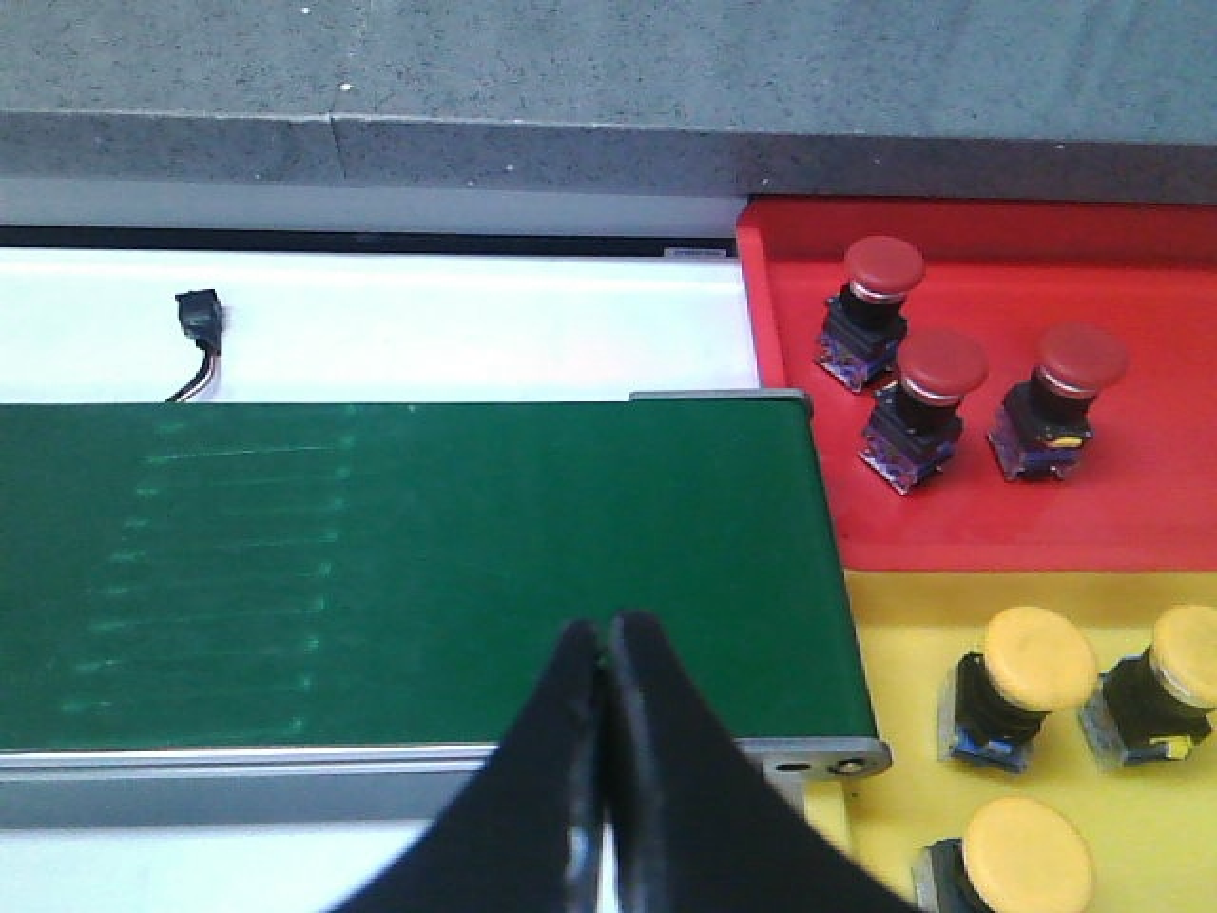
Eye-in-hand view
Can you confirm whether the red-capped button located at (885, 265) is wider than 0.083 m? Return a boolean.
False
Quick check: is the red button located at (944, 366) too wide for fingers that open to 0.07 m? Return a boolean.
False
Picture-wise, is the red button located at (944, 366) up or down from the yellow button located at (1029, 864)?
up
